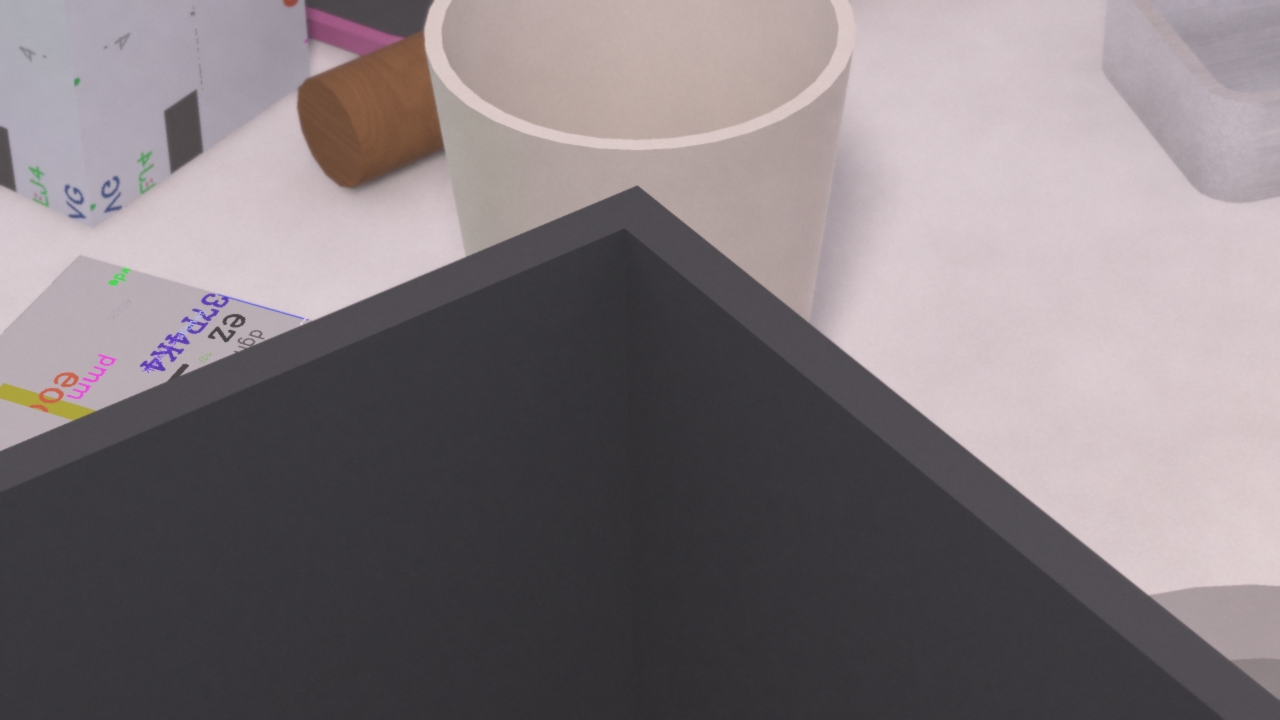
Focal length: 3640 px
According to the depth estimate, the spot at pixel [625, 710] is 20.6 inches from the camera.
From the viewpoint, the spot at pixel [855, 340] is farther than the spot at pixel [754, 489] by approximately 10.3 inches.
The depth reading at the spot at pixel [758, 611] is 18.9 inches.
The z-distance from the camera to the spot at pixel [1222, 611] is 24.8 inches.
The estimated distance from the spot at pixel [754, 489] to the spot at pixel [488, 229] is 7.0 inches.
